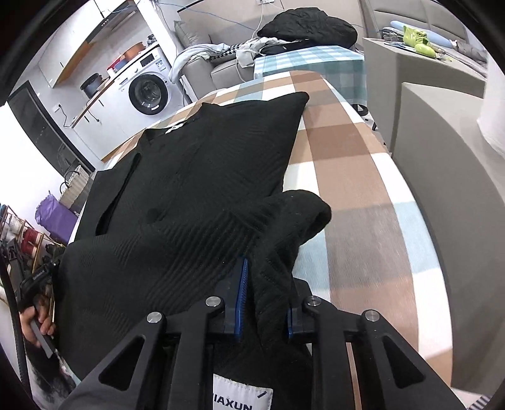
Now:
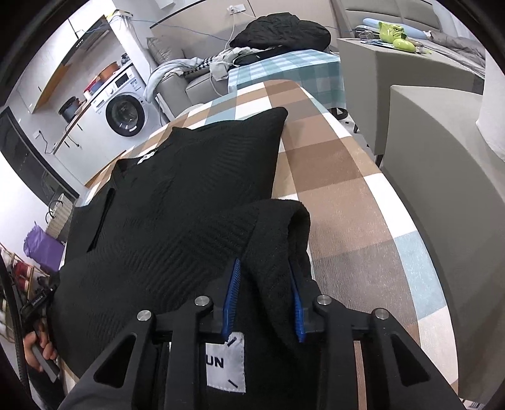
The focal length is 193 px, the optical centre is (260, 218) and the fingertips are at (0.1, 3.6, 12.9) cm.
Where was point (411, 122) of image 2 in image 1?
[418, 115]
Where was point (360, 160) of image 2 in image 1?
[369, 141]
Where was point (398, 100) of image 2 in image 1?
[407, 96]
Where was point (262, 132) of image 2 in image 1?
[286, 110]
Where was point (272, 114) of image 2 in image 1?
[295, 97]
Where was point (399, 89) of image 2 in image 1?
[408, 86]
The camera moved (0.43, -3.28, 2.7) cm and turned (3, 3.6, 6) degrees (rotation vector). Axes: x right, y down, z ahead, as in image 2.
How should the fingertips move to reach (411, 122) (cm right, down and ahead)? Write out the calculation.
In image 1: (418, 115)
Lens distortion: too large to triangulate
Estimated depth ≈ 14.0 cm
Right of the camera ≈ 16.2 cm
Down from the camera ≈ -10.3 cm
From the fingertips = (right, down, depth) − fingertips = (16.2, -10.3, 14.0) − (0.1, 3.6, 12.9) = (16.1, -13.9, 1.1) cm
Is that point where the fingertips would close? no
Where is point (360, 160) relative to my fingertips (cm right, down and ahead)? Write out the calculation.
In image 1: (369, 141)
Lens distortion: too large to triangulate
Estimated depth ≈ 17.0 cm
Right of the camera ≈ 10.1 cm
Down from the camera ≈ -5.9 cm
From the fingertips = (right, down, depth) − fingertips = (10.1, -5.9, 17.0) − (0.1, 3.6, 12.9) = (10.0, -9.5, 4.1) cm
Is that point where the fingertips would close? no
